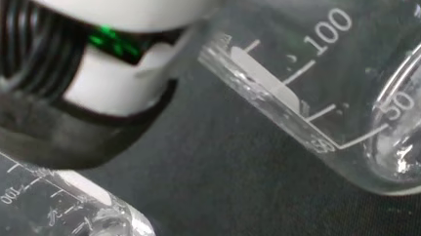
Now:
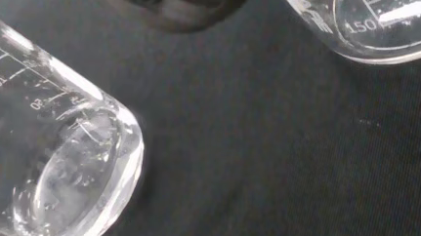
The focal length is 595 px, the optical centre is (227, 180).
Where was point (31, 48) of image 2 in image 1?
hidden
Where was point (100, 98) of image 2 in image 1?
[109, 205]
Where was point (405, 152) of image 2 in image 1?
out of view
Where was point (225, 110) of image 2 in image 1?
[241, 209]
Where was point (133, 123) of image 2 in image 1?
[147, 230]
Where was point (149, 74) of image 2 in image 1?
[170, 178]
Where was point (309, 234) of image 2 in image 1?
out of view
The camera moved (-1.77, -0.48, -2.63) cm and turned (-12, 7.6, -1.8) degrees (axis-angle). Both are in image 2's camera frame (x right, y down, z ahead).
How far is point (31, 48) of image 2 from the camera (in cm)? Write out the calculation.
Same point in image 1: hidden, so can't triangulate
Estimated depth ≈ 18.6 cm
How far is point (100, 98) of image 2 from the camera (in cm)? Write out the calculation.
Same point in image 1: (109, 205)
Lens distortion: small
Without the rotation = (109, 205) rotated by (12, -7.6, 1.8) degrees = (23, 73)
Shift in x = 23 − 100 = -77 px
Pixels from centre = 23 − 227 = -204 px
Depth = (focal length × move right − pixels from centre × move ahead) ÷ shift = (595 × (-1.77) − (-204) × (-2.63)) ÷ (-77) = (-1053.15 − 536.52) ÷ (-77) = -1589.67 ÷ (-77) = 20.6 cm
